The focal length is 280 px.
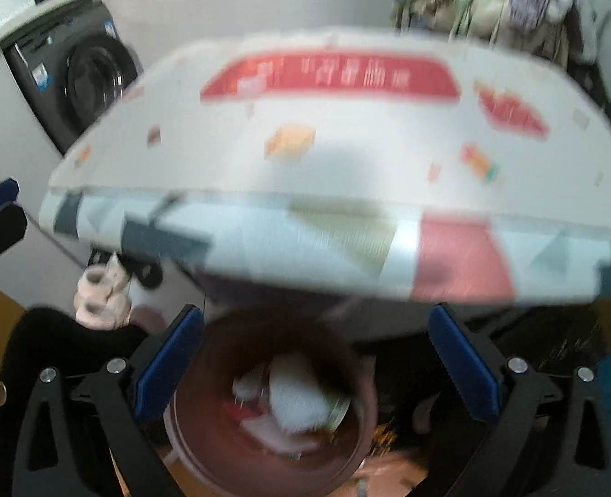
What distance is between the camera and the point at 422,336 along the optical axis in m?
0.608

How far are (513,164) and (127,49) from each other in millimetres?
1440

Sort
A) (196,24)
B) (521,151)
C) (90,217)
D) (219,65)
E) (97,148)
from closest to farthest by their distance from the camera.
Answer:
(521,151)
(90,217)
(97,148)
(219,65)
(196,24)

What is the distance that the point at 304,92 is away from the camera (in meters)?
0.315

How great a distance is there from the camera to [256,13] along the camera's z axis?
87.6cm

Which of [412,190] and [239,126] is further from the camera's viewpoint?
[239,126]

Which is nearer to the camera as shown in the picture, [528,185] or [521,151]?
[528,185]

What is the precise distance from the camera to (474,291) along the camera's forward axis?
0.560ft

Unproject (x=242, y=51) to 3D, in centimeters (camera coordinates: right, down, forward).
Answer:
(-13.4, -39.5, 45.8)

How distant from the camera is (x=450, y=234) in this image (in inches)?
7.34

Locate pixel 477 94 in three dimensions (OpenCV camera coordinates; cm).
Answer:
(22.8, -20.1, 28.1)

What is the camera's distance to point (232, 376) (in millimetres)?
435

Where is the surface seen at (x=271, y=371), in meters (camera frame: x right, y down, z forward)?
(-0.050, 0.180, 0.384)

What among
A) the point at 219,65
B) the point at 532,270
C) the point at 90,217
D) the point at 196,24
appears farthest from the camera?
the point at 196,24

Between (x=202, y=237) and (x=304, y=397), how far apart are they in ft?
0.837

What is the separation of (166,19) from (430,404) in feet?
5.356

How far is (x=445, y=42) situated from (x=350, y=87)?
328mm

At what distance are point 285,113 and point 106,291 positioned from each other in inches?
32.06

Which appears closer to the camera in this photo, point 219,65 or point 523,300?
point 523,300

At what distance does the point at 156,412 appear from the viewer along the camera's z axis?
0.225 ft

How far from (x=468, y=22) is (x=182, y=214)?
86.5 cm

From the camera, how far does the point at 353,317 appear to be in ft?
2.162

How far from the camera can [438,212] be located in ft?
0.642
